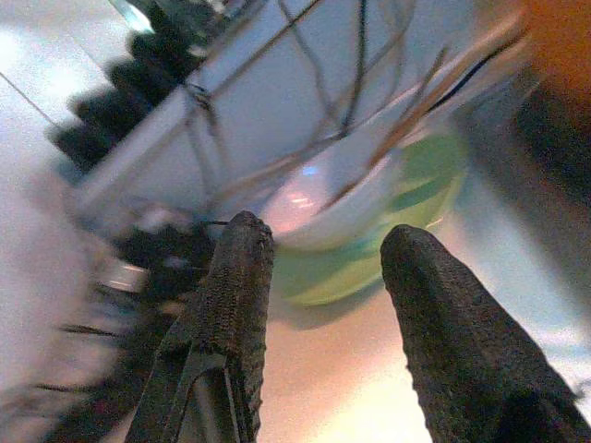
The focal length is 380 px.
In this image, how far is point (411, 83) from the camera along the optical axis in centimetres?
48.9

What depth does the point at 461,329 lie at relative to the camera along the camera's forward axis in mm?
63

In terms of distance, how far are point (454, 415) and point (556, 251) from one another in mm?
185

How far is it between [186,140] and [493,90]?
42.8 centimetres

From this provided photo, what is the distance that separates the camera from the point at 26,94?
0.710 metres

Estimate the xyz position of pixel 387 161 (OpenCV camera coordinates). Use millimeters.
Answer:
(66, -51, 277)

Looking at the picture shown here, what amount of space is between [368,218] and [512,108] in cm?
20.2

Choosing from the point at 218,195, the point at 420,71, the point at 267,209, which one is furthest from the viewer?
the point at 218,195

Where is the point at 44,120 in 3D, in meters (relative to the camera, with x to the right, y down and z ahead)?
(-0.497, -0.216, 0.714)

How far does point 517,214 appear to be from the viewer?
0.827 feet

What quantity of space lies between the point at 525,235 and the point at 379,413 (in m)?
0.142

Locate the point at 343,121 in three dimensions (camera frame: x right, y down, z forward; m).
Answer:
(0.063, -0.152, 0.519)

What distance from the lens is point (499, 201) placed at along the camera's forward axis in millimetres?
275

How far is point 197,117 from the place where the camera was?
0.550 meters

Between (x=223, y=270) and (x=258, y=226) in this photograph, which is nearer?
(x=223, y=270)

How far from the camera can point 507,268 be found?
0.223 meters

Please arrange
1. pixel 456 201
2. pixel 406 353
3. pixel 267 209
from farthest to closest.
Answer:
pixel 267 209, pixel 456 201, pixel 406 353

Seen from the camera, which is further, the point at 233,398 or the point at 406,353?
the point at 406,353

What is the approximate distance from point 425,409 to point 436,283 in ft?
0.088

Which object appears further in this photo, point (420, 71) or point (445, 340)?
point (420, 71)

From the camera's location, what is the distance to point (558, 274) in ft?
0.641

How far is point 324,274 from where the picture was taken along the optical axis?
0.348 metres

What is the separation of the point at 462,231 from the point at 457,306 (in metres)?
0.232
